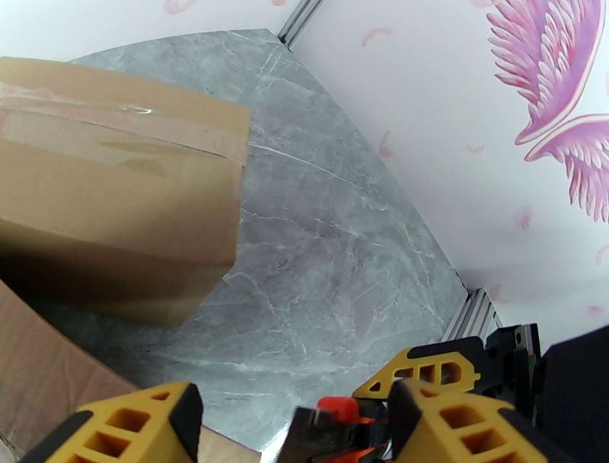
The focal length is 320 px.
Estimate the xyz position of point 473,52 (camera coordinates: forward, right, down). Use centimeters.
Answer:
(43.2, 31.8, -33.5)

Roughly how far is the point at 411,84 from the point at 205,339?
563 millimetres

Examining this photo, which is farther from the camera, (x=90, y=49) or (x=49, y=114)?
(x=90, y=49)

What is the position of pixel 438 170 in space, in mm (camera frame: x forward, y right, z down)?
(589, 283, -135)

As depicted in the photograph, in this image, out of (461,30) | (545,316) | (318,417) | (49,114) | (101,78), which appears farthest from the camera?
(545,316)

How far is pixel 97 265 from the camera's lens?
0.506 ft

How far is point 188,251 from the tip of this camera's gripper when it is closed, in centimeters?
9.8

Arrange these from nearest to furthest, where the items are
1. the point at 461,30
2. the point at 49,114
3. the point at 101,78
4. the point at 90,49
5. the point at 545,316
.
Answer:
1. the point at 49,114
2. the point at 101,78
3. the point at 90,49
4. the point at 461,30
5. the point at 545,316

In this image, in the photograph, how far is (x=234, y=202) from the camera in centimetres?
18.0

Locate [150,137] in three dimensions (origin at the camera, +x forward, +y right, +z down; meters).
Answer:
(0.170, -0.088, -0.060)

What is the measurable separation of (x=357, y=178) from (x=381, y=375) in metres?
0.42

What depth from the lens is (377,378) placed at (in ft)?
0.47

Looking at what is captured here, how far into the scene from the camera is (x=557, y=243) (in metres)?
0.47

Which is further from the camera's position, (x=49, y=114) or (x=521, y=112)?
(x=521, y=112)

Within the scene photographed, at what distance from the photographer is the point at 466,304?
57.1cm

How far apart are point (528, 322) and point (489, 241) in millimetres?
237

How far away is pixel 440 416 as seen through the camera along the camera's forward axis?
0.216 ft

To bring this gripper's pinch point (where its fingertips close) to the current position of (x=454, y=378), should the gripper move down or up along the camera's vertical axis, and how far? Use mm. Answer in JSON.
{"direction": "down", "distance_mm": 18}

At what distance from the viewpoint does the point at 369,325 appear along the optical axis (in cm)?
41.4

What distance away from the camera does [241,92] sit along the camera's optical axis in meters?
0.47

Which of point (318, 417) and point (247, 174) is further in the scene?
point (247, 174)

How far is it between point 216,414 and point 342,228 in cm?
29.9

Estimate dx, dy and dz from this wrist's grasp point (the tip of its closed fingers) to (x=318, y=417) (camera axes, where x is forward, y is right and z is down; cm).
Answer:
(0.3, 0.5, 1.1)

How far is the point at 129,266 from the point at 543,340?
2.693ft

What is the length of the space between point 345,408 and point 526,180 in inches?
22.75

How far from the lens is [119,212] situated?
146 mm

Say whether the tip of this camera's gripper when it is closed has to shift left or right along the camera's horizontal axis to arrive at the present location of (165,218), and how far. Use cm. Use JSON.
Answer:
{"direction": "left", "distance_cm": 7.1}
